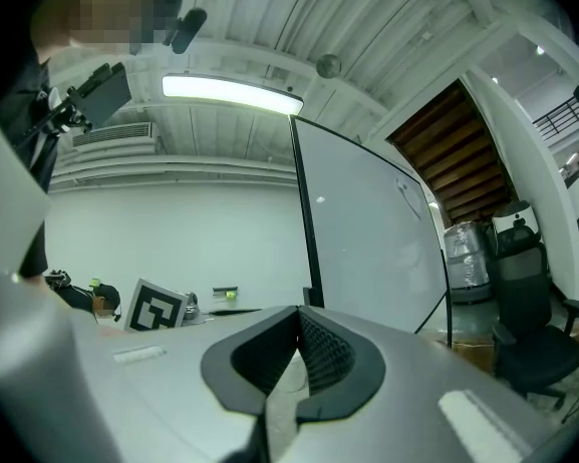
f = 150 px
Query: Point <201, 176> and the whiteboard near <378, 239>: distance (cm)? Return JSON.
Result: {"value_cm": 238.0}
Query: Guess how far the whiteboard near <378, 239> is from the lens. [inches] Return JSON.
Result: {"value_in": 18.4}
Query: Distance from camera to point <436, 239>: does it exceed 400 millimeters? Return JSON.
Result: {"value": true}
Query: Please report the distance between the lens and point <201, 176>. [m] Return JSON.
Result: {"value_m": 2.011}
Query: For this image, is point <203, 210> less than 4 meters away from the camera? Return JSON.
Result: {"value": true}
